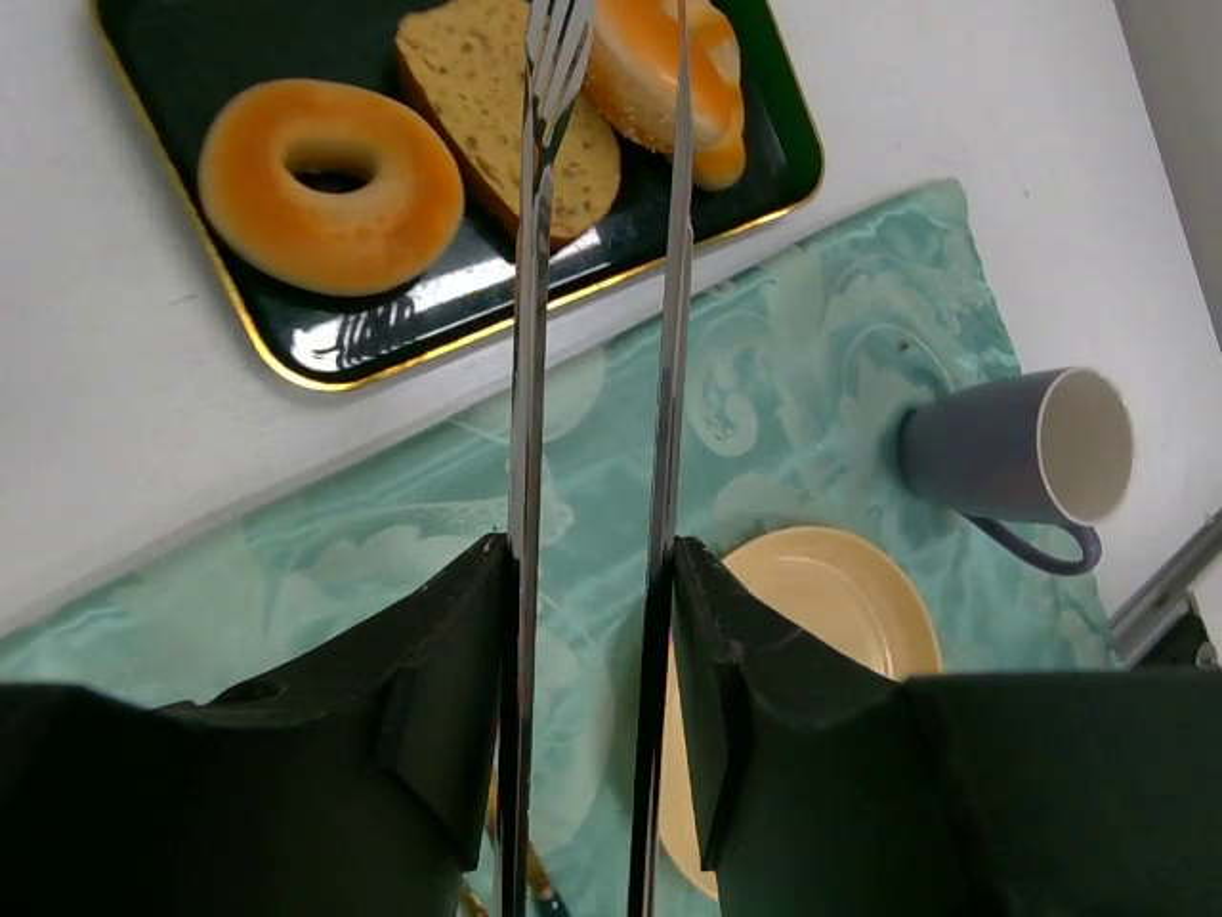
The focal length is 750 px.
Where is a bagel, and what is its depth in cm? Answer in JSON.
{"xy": [354, 243], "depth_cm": 28.5}
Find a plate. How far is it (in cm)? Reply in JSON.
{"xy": [821, 577], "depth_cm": 41.4}
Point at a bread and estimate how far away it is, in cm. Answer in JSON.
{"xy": [464, 46], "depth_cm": 32.0}
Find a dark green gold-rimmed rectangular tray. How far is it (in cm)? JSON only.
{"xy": [188, 56], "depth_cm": 29.8}
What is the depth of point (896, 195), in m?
0.464
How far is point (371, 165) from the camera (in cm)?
29.6
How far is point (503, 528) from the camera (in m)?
0.344
